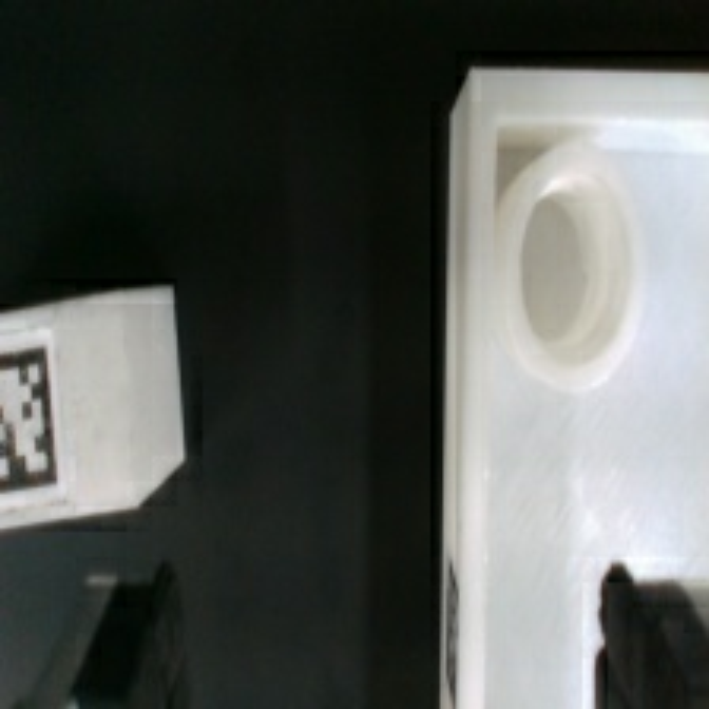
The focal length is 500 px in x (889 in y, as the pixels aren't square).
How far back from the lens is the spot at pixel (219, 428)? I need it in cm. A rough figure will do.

15 centimeters

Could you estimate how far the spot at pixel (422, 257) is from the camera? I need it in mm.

148 millimeters

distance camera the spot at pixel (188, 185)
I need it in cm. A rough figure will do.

15 centimeters

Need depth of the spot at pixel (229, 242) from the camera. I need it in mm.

149 millimeters

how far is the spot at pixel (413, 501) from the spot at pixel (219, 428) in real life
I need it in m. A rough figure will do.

0.06 meters

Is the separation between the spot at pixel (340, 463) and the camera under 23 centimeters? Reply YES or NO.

YES

